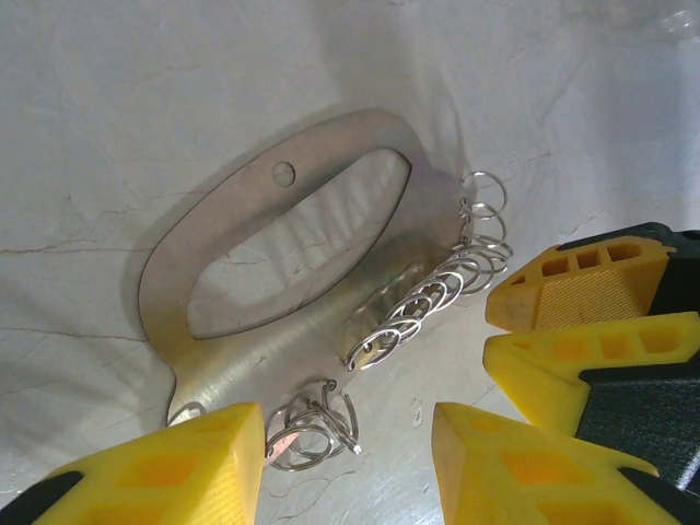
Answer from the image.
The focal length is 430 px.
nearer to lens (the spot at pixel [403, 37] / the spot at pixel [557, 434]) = spot at pixel [557, 434]
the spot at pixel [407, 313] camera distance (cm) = 17.4
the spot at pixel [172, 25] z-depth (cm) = 11.5
